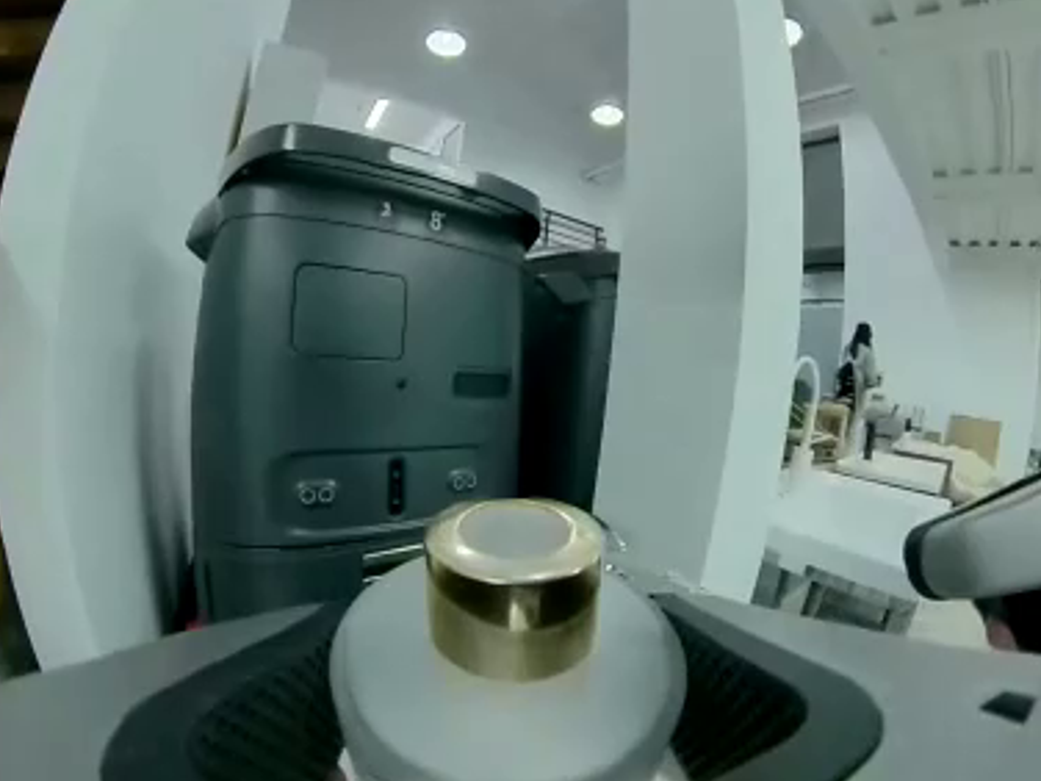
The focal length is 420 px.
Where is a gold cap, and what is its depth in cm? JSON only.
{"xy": [508, 566], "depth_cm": 7.2}
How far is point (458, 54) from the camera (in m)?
4.40
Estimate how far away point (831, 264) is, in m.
4.55
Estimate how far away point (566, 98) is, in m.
5.38
